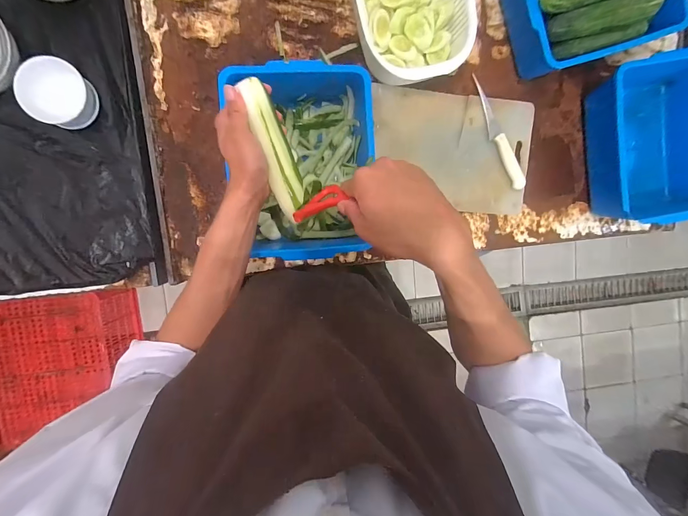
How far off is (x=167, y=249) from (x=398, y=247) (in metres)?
0.497

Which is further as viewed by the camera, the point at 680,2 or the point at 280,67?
the point at 680,2

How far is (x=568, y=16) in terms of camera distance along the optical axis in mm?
502

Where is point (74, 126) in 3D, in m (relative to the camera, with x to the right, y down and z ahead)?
(-0.451, -0.221, 0.505)

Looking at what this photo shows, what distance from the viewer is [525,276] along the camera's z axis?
1.608 m

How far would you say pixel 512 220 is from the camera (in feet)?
2.117

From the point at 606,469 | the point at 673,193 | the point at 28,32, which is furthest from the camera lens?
the point at 673,193

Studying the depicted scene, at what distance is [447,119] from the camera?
599mm

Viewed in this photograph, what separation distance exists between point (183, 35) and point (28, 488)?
0.659 m

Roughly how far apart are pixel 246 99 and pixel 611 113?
66.7cm

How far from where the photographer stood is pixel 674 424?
5.224 feet

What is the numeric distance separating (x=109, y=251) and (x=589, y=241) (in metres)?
1.995

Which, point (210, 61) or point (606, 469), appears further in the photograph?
point (210, 61)

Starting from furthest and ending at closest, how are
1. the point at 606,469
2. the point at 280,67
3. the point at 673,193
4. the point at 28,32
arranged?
1. the point at 673,193
2. the point at 28,32
3. the point at 280,67
4. the point at 606,469

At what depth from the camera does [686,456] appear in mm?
1623

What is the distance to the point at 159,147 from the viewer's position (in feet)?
1.828

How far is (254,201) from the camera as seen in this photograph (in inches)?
14.30

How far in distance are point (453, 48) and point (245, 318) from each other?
0.590 m

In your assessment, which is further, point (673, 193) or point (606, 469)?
point (673, 193)

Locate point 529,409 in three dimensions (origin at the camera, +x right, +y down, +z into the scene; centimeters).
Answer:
(17.7, 14.5, 28.8)

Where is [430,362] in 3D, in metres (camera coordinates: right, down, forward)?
(0.085, 0.104, 0.298)

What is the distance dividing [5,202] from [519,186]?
3.136 ft

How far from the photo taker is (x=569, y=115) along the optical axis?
2.064ft
